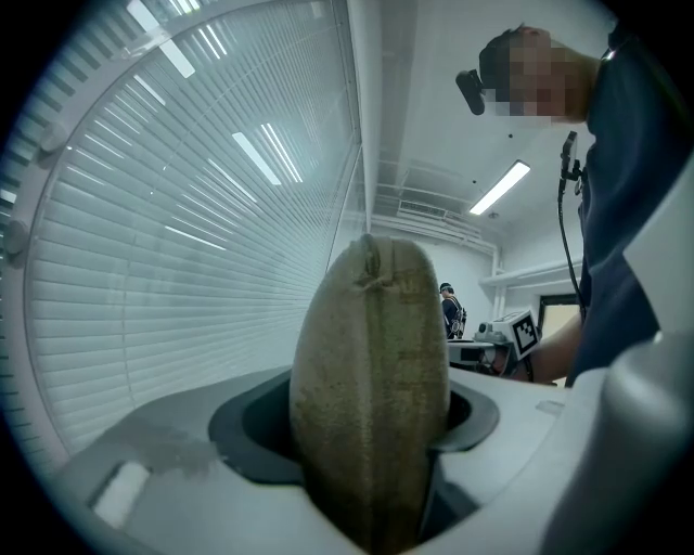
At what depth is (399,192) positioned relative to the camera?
9.494 ft

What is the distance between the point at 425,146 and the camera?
6.000 feet

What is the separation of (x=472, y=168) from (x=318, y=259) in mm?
2762

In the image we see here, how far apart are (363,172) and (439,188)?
189.6 cm

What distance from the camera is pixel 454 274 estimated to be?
3.275 metres

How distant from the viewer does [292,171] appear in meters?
0.474

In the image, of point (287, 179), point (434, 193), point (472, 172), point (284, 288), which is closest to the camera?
point (287, 179)

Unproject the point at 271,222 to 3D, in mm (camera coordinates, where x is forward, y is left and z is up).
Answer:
(450, 241, 176)

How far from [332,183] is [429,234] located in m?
2.791

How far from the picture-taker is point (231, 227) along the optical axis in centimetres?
31.0

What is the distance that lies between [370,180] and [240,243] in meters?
2.048

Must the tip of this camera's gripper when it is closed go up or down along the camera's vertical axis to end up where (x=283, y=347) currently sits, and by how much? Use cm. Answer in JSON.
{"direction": "down", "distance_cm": 24.6}

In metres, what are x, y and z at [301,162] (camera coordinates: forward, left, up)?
(0.507, 0.181, 0.434)

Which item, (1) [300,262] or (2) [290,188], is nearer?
(2) [290,188]

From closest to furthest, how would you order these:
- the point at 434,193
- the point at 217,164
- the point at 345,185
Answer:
the point at 217,164 < the point at 345,185 < the point at 434,193

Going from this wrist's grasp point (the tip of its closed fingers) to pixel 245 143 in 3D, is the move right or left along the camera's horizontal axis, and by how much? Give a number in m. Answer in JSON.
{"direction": "left", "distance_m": 0.245}

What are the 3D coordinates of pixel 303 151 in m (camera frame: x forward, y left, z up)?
(0.488, 0.175, 0.469)

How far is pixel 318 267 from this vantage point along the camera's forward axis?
0.934m

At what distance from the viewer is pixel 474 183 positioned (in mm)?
2133

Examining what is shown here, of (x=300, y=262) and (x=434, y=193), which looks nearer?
(x=300, y=262)

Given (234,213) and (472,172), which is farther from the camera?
(472,172)

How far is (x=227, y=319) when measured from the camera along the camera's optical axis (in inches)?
13.52

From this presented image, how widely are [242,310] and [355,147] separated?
133.8cm

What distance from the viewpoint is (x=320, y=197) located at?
746mm

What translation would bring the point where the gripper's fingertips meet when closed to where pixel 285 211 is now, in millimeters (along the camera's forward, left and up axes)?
(398, 230, 287)

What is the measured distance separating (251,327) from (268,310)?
93 millimetres

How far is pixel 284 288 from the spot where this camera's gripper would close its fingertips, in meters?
0.568
